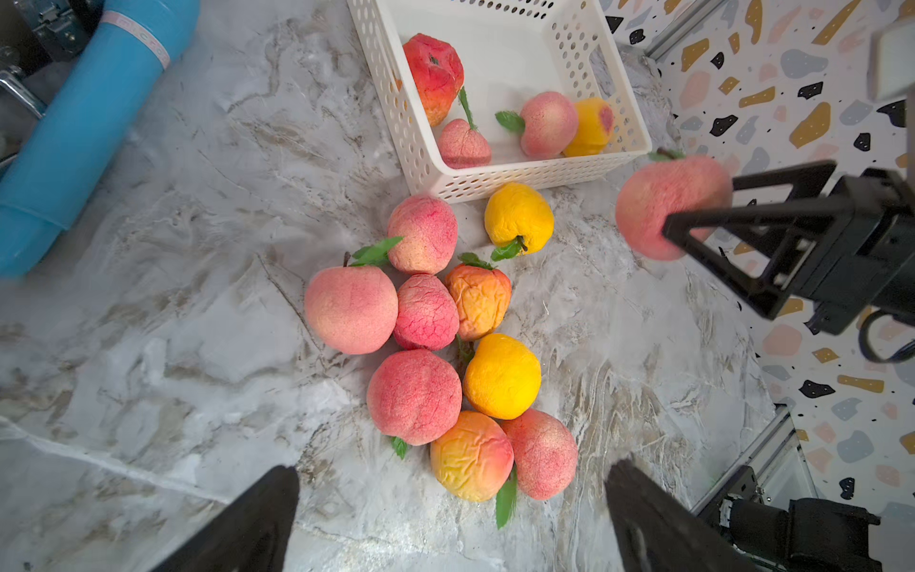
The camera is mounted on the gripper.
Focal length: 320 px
Is it untrue that the speckled pink peach at (x=424, y=221) is not right of the blue cylinder at (x=87, y=110)?
yes
Sliding the speckled pink peach at (x=424, y=221) straight sideways in the image until it meets the blue cylinder at (x=87, y=110), which direction would it travel: right or left?
left
Which of the blue cylinder at (x=87, y=110) or the speckled pink peach at (x=424, y=221) would a wiper moving downward from the image's top border reach sooner?
the blue cylinder
